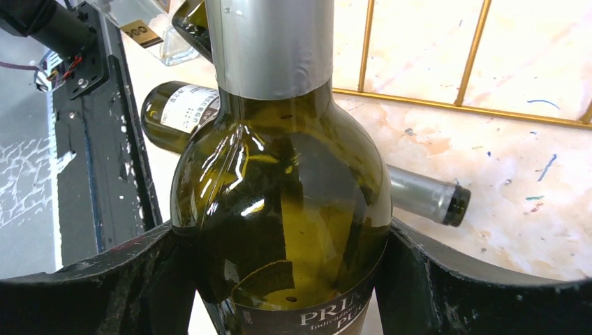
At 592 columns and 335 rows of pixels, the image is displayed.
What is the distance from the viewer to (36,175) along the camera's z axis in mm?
412

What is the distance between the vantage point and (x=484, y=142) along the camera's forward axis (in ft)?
0.801

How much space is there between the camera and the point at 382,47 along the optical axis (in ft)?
0.994

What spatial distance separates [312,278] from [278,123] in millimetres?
46

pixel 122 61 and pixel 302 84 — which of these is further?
pixel 122 61

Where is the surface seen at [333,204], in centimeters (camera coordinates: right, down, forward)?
(1.0, 1.0, 8.5)

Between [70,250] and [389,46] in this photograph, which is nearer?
[389,46]

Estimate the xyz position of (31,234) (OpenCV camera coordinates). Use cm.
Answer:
(-33.7, 8.2, 37.9)

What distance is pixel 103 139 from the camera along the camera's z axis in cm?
39.7

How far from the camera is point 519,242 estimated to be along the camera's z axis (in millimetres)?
216

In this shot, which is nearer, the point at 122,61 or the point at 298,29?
the point at 298,29

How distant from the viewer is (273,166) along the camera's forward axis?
81 millimetres

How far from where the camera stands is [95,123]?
1.351 feet

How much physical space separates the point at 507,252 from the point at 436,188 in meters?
0.079

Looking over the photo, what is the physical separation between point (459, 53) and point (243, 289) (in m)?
0.286

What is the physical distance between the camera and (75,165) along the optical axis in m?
0.393

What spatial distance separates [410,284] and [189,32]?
32.5cm
